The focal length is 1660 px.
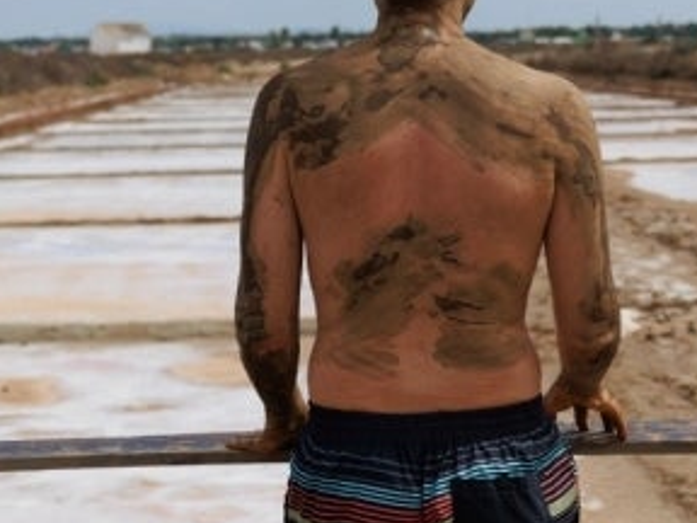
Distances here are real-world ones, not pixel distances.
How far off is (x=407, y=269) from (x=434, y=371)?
0.14m

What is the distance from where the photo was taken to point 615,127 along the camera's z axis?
28095mm

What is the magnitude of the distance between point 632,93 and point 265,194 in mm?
43959

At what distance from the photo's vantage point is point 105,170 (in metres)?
20.5

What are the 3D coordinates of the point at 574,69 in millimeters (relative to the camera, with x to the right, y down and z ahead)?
(8800, -7469, 64012)

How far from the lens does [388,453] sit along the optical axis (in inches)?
86.1

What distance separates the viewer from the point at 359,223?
2.20m

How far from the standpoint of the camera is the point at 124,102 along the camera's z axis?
45607mm

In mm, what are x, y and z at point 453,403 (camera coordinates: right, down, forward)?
(139, 186, 2208)

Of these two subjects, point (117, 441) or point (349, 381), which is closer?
point (349, 381)

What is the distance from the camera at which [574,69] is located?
64.0 meters

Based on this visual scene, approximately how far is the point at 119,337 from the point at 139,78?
2331 inches

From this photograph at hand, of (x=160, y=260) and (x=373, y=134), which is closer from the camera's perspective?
(x=373, y=134)

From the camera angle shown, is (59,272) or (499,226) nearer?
(499,226)

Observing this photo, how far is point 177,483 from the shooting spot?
6.06m

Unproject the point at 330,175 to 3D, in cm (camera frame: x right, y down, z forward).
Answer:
(-2, -11, 221)

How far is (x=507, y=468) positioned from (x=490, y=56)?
22.3 inches

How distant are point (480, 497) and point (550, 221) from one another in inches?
15.0

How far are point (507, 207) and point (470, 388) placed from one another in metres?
0.25

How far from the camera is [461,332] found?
2.21m

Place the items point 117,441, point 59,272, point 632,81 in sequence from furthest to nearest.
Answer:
point 632,81
point 59,272
point 117,441

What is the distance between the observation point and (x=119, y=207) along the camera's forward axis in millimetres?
15906

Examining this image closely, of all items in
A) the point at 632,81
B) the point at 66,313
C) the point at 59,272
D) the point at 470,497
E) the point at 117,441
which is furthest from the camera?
the point at 632,81
